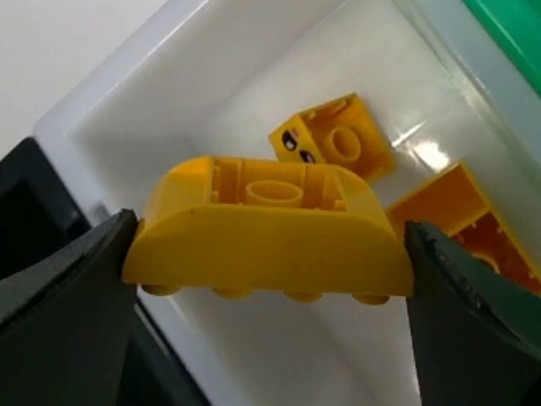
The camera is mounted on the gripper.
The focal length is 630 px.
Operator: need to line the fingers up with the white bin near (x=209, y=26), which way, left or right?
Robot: Going by the photo, left.
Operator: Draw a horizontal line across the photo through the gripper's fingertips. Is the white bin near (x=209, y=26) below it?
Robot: No.
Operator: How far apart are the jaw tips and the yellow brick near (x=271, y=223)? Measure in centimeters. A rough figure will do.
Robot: approx 3 centimeters
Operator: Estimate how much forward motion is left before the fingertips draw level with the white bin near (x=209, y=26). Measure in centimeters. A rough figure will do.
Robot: 7 centimeters ahead.
